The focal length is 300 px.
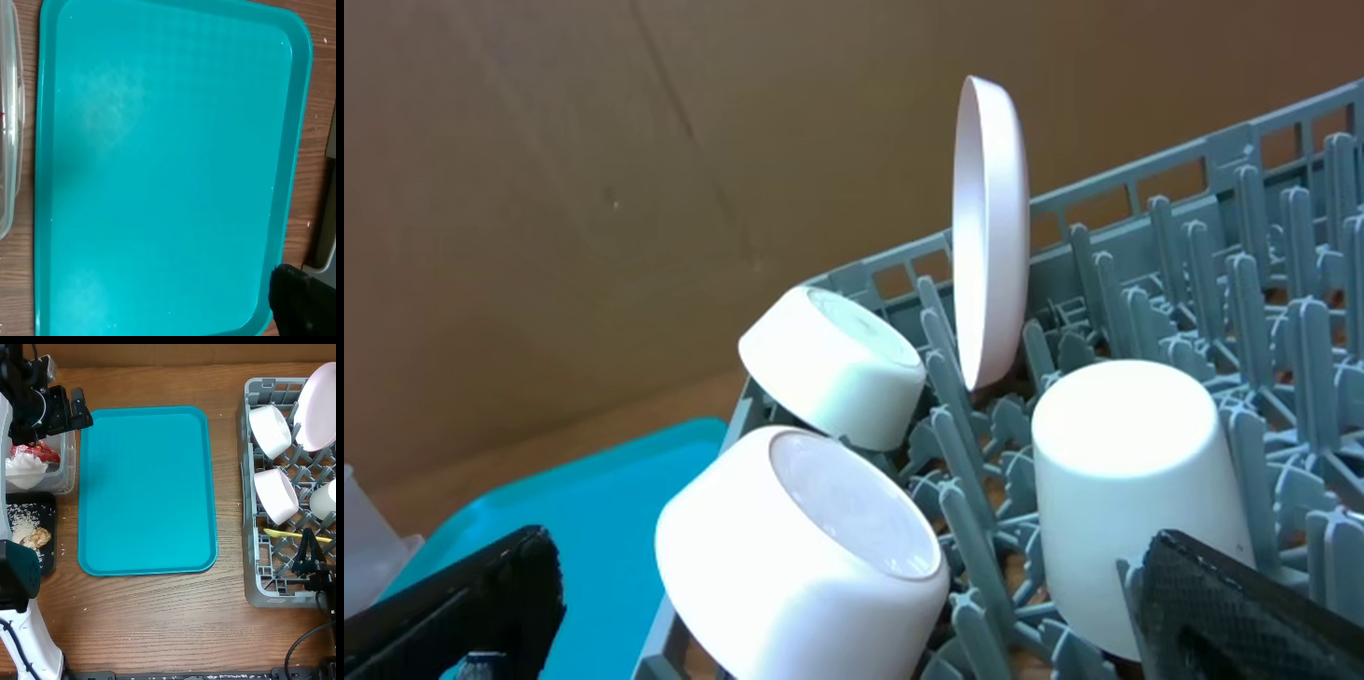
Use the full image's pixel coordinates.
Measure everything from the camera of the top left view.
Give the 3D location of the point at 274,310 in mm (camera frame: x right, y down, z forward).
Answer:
(32, 44, 99)

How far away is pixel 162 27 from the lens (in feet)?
1.009

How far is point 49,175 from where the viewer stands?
283 mm

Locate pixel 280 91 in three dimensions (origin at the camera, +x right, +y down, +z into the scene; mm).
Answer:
(132, -91, 383)

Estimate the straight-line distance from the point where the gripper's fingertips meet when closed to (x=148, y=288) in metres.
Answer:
0.279

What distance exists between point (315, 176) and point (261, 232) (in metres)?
0.109

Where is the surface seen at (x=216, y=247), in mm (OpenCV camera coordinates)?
(57, 96, 382)

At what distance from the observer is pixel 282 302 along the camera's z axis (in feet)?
0.307

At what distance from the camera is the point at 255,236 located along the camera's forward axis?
0.404 meters

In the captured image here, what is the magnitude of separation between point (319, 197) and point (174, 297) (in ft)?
0.796

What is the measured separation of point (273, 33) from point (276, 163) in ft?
0.504

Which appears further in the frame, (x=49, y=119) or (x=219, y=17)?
(x=219, y=17)

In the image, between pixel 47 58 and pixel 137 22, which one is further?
pixel 137 22

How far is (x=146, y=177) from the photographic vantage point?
1.076 feet

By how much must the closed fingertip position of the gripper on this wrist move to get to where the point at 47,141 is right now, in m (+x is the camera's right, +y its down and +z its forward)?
(-0.100, -0.059, 0.181)

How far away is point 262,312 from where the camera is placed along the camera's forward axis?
42.2 cm

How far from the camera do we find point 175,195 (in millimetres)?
346

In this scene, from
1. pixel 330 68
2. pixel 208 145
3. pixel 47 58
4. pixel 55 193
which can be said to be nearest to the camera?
pixel 47 58

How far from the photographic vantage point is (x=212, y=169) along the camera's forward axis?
36.1cm

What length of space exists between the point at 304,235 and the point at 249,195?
0.121 m

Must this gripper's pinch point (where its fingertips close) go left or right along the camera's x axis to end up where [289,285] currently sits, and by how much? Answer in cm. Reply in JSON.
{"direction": "right", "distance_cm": 4.8}

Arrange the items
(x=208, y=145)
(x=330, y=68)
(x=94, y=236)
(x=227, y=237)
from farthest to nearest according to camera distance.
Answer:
(x=330, y=68) → (x=227, y=237) → (x=208, y=145) → (x=94, y=236)

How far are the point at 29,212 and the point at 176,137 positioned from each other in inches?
6.77

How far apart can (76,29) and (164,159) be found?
0.156 meters

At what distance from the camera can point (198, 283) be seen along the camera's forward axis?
1.246 feet

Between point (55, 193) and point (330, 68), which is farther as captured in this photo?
point (330, 68)

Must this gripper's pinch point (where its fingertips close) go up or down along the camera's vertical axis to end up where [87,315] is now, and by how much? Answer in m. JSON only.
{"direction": "down", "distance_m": 0.130}
